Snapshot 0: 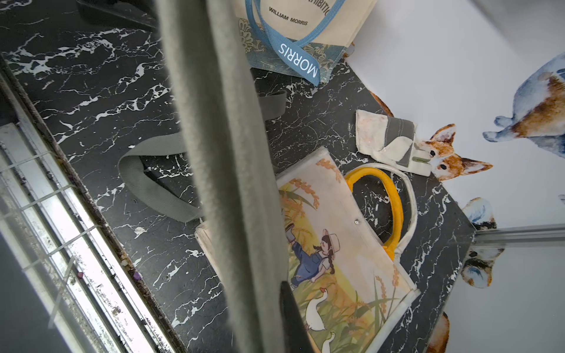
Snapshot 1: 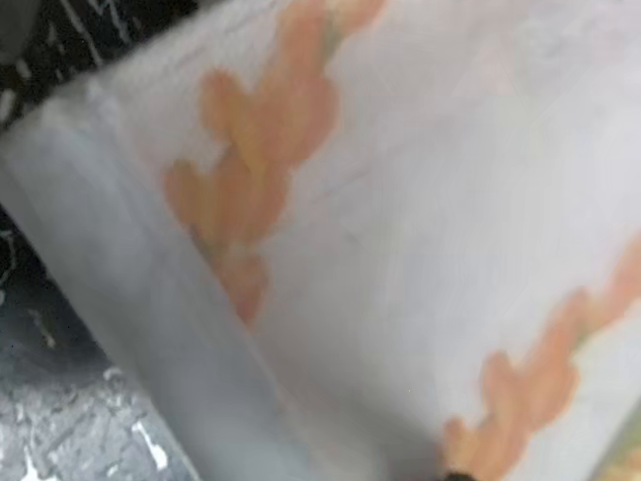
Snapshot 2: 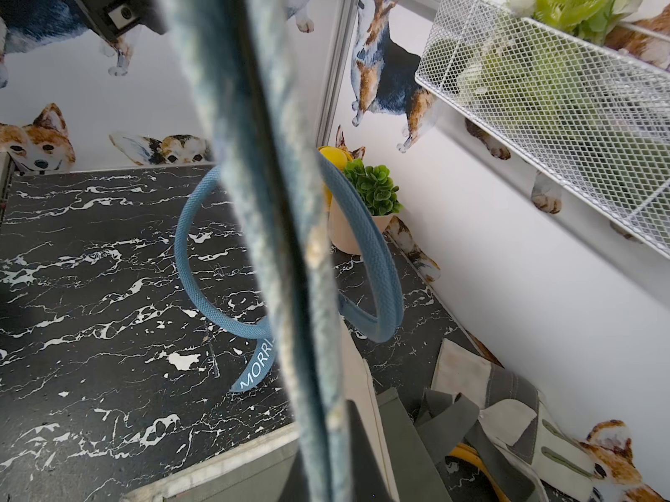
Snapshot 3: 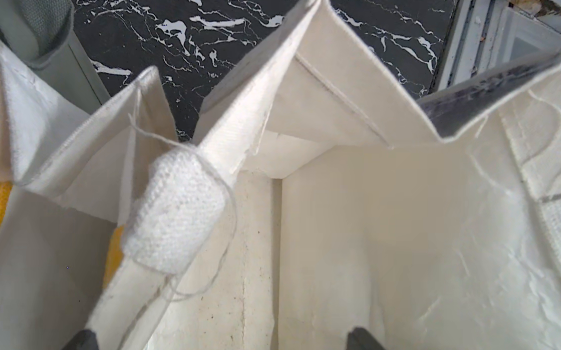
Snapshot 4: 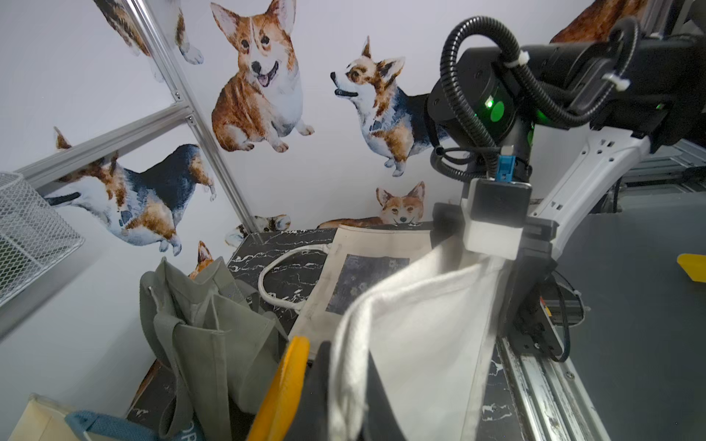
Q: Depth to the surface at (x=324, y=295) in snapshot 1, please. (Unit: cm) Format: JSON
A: {"estimate_cm": 10}
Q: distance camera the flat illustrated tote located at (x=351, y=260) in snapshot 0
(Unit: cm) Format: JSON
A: {"estimate_cm": 37}
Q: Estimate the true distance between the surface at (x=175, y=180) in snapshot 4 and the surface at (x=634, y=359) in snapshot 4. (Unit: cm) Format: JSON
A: {"estimate_cm": 99}
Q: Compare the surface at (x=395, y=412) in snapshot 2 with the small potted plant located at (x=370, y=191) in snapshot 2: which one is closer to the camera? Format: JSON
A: {"estimate": "surface at (x=395, y=412) in snapshot 2"}
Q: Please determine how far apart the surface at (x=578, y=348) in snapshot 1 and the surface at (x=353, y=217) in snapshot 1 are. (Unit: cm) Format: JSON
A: {"estimate_cm": 4}
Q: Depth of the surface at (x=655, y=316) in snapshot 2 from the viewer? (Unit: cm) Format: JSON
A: {"estimate_cm": 35}
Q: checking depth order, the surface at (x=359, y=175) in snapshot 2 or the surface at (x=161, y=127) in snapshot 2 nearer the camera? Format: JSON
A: {"estimate": "surface at (x=359, y=175) in snapshot 2"}
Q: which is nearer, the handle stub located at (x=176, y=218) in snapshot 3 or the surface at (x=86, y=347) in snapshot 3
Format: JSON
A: {"estimate": "surface at (x=86, y=347) in snapshot 3"}
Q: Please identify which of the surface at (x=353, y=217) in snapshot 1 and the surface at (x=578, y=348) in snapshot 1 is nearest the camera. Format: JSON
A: {"estimate": "surface at (x=353, y=217) in snapshot 1"}
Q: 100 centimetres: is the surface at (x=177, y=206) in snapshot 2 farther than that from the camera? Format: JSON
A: {"estimate": false}
